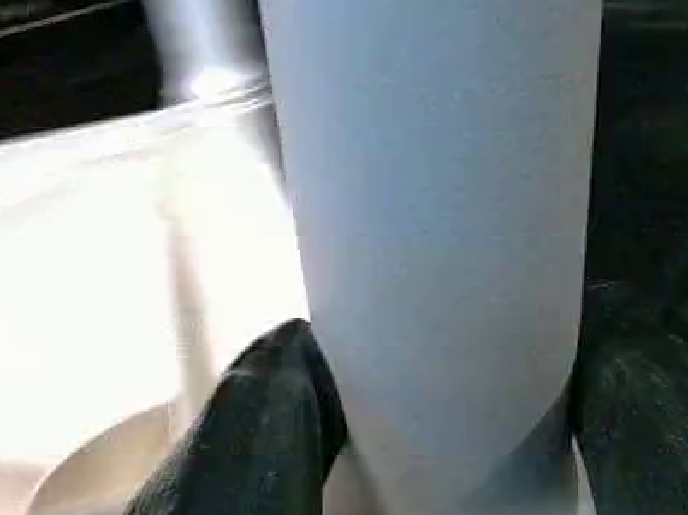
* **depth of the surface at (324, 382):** 7 cm
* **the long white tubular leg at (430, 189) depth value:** 6 cm
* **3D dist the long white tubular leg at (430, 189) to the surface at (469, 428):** 3 cm
